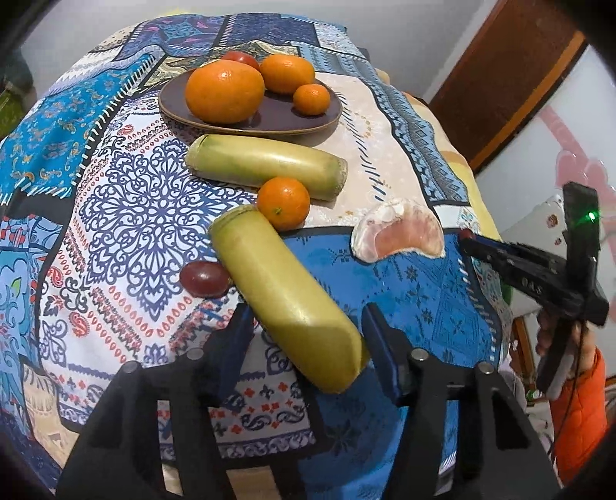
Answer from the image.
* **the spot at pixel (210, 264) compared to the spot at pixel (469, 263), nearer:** The spot at pixel (210, 264)
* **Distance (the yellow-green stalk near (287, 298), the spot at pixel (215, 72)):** 16.6 centimetres
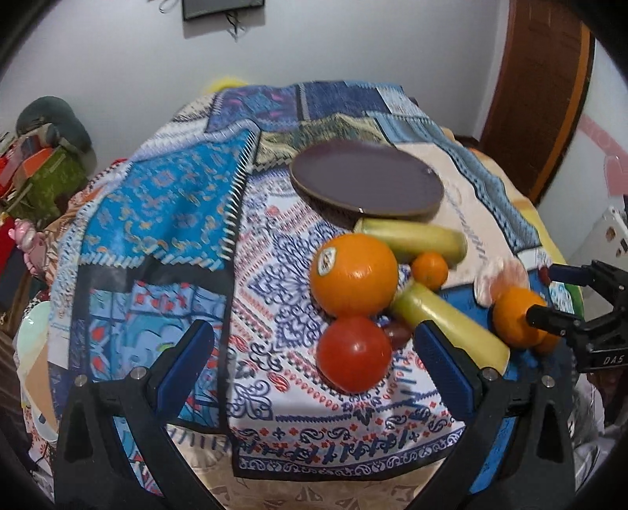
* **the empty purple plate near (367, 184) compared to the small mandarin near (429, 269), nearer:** The small mandarin
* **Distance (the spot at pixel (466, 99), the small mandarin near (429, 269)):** 212.9 centimetres
